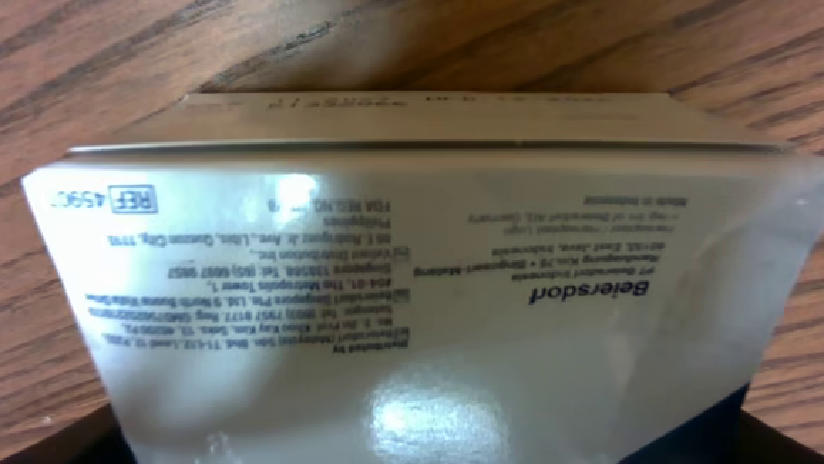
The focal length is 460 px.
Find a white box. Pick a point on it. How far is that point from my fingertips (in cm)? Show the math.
Where the fingertips would meet: at (414, 375), depth ≈ 9.5 cm
White box: at (409, 276), depth ≈ 4.8 cm
Forward = object depth - fingertip depth = 4.8 - 9.5 = -4.7 cm
Right of the fingertips ≈ 0.0 cm
Down from the fingertips ≈ -2.7 cm
Straight-line distance = √(forward² + right² + down²) = √((-4.7)² + 0.0² + (-2.7)²) = 5.4 cm
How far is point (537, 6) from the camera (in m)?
0.07
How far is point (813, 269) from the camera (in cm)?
9.0
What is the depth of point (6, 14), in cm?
7.1
